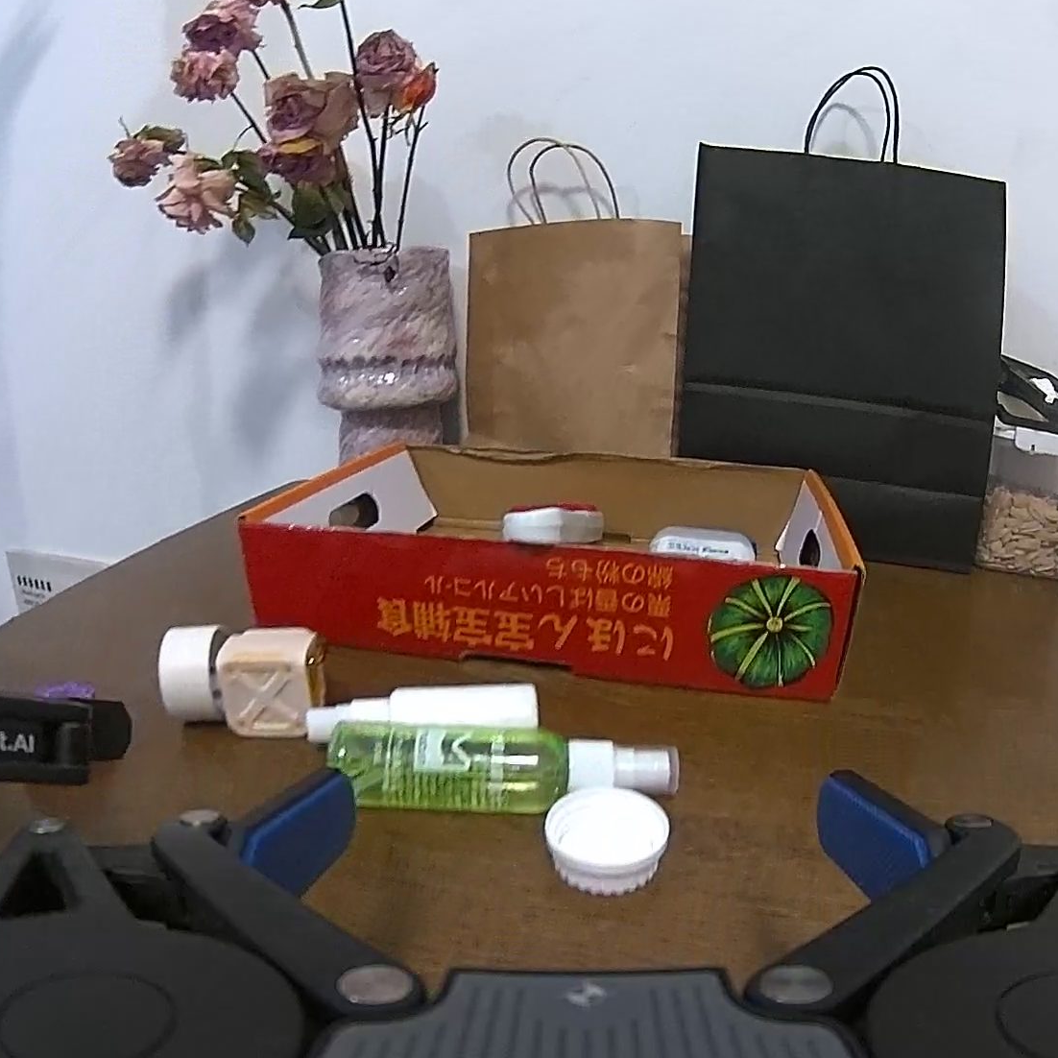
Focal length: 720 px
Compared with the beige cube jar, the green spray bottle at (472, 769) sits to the right in the photo.
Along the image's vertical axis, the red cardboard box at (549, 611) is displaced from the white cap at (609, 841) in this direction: up.
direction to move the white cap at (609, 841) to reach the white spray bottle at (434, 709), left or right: left
